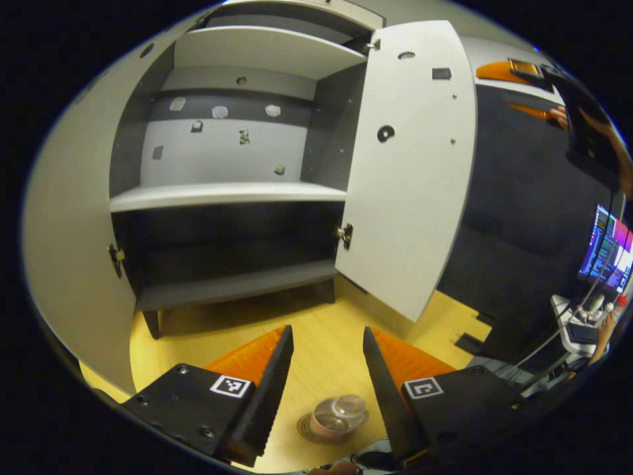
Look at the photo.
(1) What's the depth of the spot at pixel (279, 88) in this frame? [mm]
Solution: 483 mm.
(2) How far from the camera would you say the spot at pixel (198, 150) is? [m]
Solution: 0.470 m.
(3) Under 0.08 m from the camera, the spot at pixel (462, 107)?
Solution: No.
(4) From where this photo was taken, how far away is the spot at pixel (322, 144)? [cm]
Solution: 52.4 cm.
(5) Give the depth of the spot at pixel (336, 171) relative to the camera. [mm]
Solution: 477 mm.
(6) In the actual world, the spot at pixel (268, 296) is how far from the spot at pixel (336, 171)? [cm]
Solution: 38.8 cm.
